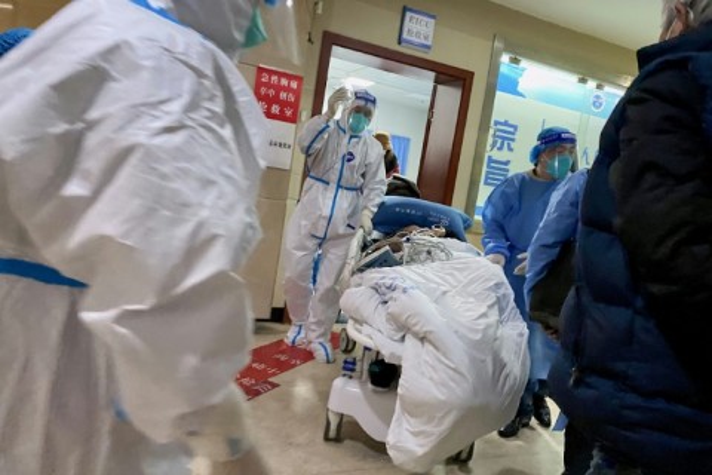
From the viewpoint, point (358, 48) is farther than the pillow at pixel (419, 215) by approximately 1.35 meters.
The camera sees the surgical cap at pixel (551, 141) at a depth of 4.46 meters.
Of point (552, 30) and point (691, 128), the lower depth value goes to point (691, 128).
Along the camera's viewing axis, point (463, 60) is 6.50 meters out.
